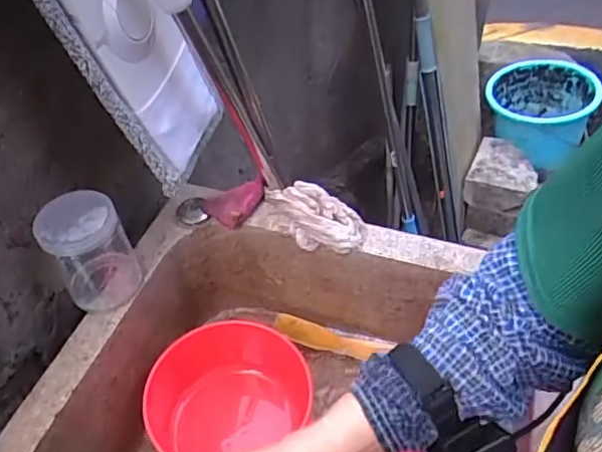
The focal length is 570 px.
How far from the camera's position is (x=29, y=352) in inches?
26.39

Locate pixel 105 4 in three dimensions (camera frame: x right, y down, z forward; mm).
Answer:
(-181, -205, 532)

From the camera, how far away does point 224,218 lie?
76.1 centimetres

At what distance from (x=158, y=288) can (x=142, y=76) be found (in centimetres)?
28.1

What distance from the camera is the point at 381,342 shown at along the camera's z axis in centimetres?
85.2

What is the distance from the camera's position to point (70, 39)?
508mm

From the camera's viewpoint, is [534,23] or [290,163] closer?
[290,163]

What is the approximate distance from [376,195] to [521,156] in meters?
0.430

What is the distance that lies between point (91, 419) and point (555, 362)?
0.493m

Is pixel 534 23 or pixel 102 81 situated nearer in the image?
pixel 102 81

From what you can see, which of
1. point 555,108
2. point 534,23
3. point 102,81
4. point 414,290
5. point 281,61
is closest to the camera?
point 102,81

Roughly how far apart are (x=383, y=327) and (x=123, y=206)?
40.4 cm

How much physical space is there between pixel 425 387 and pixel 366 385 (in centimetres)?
4.3

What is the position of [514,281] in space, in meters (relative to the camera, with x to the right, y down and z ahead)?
(0.156, 0.041, 0.418)

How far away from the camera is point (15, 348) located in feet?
2.119

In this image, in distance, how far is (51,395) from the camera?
23.80 inches

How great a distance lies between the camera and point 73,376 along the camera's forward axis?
618mm

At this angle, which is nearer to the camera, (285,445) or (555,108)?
(285,445)

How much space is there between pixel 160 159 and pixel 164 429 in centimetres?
41.1

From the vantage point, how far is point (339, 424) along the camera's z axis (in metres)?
0.408

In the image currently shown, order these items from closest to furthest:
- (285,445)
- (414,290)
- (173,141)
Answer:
(285,445), (173,141), (414,290)

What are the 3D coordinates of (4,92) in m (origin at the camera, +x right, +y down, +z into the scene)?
(-0.275, -0.124, 0.540)

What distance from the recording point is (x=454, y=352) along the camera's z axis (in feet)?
1.369
